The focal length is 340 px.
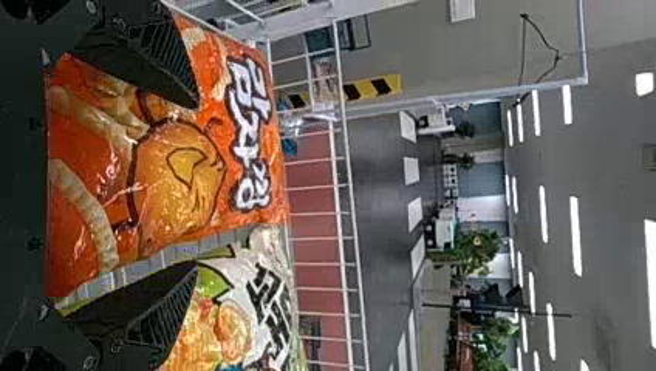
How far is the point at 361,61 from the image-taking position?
2.043 m

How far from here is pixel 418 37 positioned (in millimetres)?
1900

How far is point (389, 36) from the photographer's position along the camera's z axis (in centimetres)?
196.0

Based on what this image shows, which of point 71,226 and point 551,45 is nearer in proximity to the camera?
point 71,226

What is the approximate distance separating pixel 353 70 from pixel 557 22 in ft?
3.530

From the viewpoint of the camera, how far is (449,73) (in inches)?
73.59

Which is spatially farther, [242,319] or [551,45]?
[551,45]

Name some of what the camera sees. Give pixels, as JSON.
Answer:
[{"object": "orange bag", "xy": [174, 178]}]

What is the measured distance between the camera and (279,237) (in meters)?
0.339

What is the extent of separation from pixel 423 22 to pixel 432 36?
9.7cm

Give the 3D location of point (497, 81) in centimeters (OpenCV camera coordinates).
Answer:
(94.7, -57.8, 186.4)

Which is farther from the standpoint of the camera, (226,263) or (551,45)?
(551,45)

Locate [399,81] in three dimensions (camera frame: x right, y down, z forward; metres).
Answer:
(0.417, -0.600, 1.947)

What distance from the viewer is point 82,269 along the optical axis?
155mm

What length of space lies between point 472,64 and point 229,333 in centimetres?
195.9

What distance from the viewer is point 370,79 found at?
203.5cm

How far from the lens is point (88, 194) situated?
0.507ft

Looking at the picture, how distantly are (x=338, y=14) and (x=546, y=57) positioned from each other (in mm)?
1833
